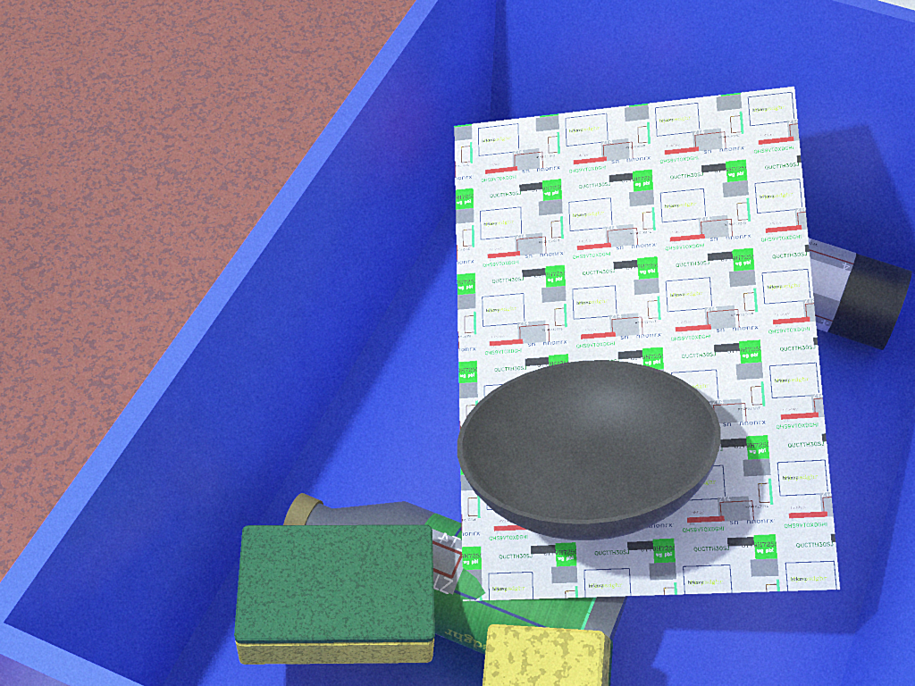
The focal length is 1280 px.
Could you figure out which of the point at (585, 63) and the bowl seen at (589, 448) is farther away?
The point at (585, 63) is more distant.

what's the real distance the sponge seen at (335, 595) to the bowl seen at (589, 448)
Just about 16.6cm.

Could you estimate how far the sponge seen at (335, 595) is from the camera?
I'd say 69.5cm.

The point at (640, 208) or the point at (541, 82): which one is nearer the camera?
the point at (640, 208)

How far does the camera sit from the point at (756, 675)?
It's roughly 78.0cm from the lens.

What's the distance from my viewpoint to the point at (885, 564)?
I'd estimate 77.4cm.

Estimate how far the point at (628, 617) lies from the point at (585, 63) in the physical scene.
They're about 40.8cm apart.

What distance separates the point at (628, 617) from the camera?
Looks like 80.1cm.

